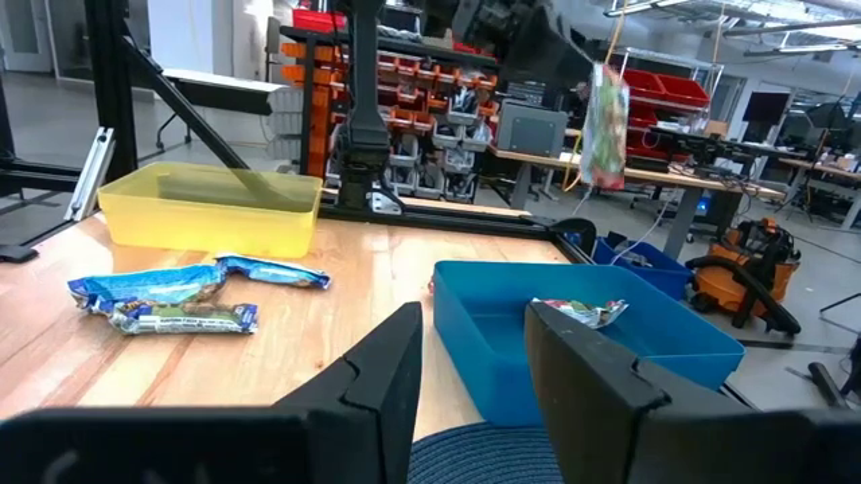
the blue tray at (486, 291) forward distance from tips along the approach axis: 36.1 cm
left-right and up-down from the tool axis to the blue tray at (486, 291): Right 4.9 cm, down 17.5 cm
